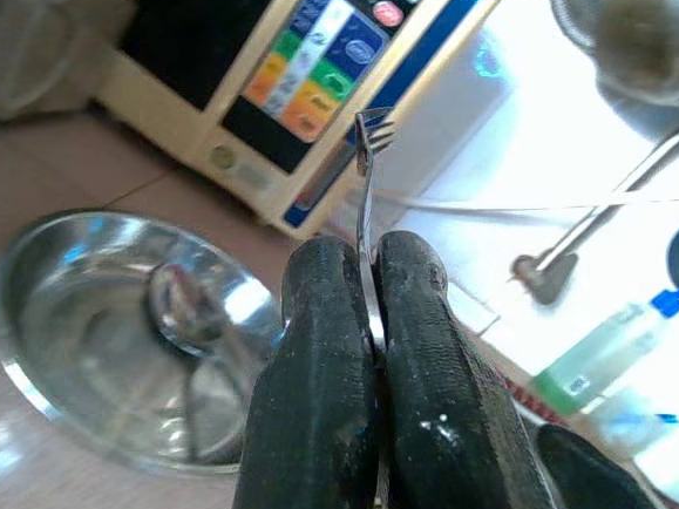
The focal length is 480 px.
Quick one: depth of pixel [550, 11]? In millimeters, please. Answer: 486 millimeters.
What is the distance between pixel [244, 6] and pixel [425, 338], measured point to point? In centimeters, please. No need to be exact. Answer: 34 centimeters.
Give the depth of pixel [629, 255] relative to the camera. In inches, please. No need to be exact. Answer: 23 inches.
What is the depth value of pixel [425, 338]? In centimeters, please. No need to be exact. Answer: 7 centimeters.
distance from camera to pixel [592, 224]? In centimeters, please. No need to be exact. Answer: 56 centimeters.
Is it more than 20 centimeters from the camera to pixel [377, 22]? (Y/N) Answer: Y.
